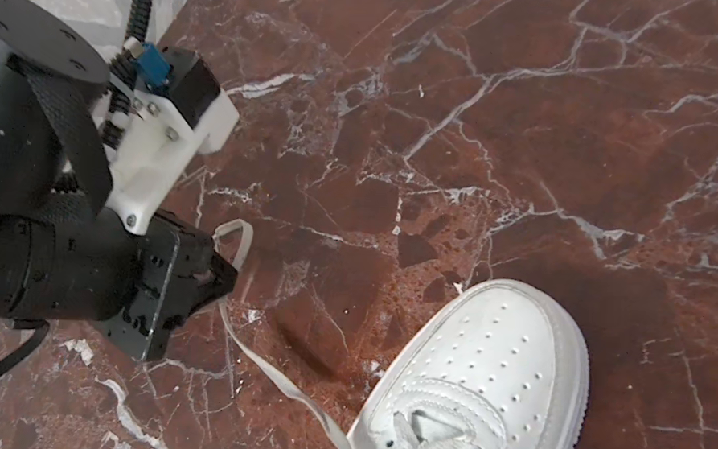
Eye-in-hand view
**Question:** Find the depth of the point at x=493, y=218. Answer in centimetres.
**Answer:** about 34.9 centimetres

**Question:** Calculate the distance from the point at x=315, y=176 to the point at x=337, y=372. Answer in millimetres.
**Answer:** about 156 millimetres

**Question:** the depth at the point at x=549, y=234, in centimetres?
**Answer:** about 32.8 centimetres

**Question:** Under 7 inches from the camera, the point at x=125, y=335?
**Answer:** no

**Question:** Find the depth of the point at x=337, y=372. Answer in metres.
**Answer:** about 0.342 metres

